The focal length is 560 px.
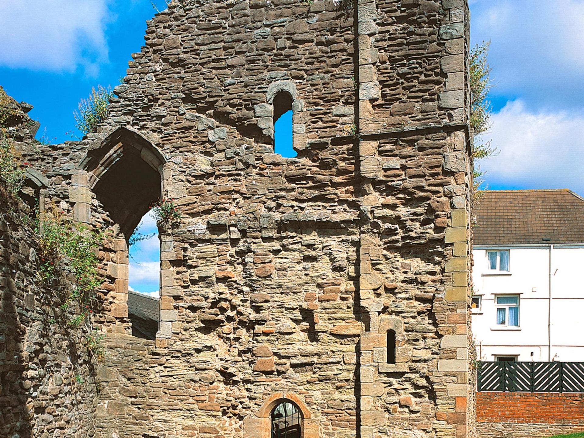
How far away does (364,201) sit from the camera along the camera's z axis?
897 cm

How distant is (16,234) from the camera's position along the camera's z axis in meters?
7.27

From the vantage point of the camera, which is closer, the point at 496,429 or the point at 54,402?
the point at 54,402

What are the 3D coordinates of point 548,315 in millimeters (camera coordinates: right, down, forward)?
(10221, 3864, 22391)

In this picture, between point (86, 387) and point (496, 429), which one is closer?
point (86, 387)

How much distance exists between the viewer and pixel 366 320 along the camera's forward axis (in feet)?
28.6

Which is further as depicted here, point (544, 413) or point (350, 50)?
point (544, 413)

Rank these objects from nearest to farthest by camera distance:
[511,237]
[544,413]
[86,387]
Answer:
[86,387] < [544,413] < [511,237]

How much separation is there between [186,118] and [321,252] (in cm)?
351

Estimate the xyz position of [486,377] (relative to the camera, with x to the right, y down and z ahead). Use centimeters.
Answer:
(542, 443, 1566)

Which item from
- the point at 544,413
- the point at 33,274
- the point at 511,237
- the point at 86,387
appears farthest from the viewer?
the point at 511,237

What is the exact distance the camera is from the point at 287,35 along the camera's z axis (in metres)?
9.80

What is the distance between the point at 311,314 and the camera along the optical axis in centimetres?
906

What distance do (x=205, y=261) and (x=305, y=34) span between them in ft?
14.1

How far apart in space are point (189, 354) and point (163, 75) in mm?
5035

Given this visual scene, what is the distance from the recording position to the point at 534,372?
15.3 meters

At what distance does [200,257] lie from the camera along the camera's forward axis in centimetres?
973

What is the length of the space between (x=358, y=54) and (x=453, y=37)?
151cm

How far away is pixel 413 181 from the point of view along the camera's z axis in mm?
8820

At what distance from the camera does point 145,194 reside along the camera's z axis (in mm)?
11781

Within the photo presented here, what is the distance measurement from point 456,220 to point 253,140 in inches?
146

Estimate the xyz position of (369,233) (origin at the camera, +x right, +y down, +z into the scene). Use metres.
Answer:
(1.23, 0.23, 8.91)

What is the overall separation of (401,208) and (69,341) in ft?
18.4
